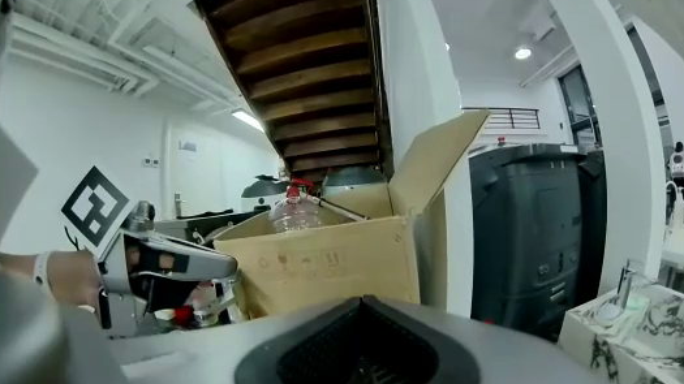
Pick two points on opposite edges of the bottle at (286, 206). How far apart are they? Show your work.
True size: about 17.5 cm
Edges: (271, 209), (312, 203)
Size in the image = sqrt((312 - 271)^2 + (209 - 203)^2) = 41 px
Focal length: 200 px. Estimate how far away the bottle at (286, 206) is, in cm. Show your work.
Depth = focal length * true size / size in the image = 200 * 17.5 / 41 = 85.4 cm
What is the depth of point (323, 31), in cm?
130.7
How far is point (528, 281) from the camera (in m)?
0.609
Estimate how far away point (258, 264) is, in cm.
44.3
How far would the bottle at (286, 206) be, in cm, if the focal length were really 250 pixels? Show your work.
Depth = focal length * true size / size in the image = 250 * 17.5 / 41 = 106.7 cm
